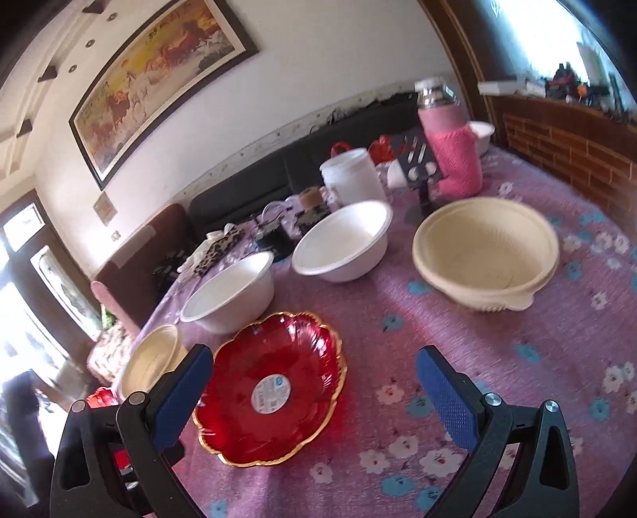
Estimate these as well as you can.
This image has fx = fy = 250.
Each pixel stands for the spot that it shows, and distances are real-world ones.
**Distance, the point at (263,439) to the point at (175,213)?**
~76.1 inches.

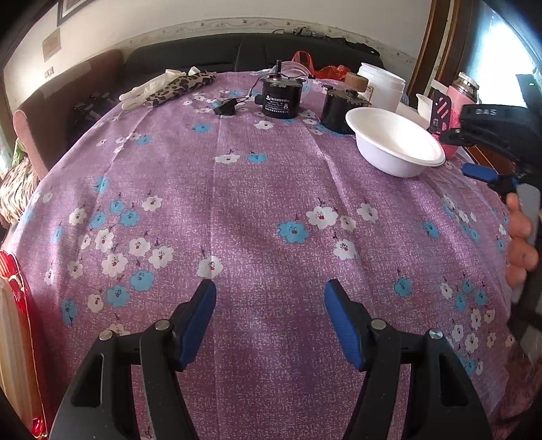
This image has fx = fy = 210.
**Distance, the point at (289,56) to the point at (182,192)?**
~49.8 inches.

